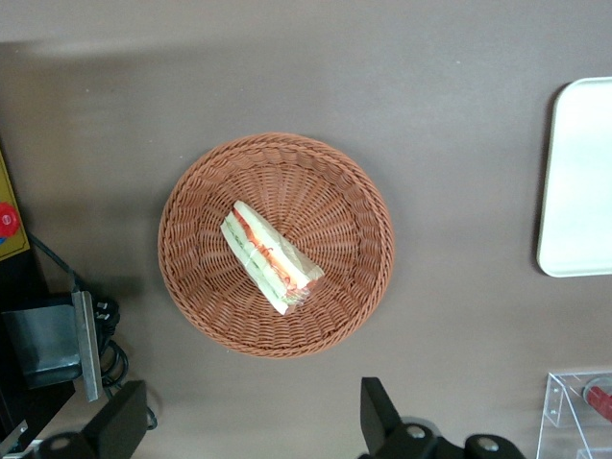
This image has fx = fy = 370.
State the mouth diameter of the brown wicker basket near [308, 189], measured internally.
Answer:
10.7in
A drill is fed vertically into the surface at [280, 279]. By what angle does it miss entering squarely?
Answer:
42 degrees
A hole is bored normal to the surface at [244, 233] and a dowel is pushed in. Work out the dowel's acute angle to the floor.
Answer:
40 degrees
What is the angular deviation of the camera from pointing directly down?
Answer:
14 degrees
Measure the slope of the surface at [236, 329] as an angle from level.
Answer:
57 degrees
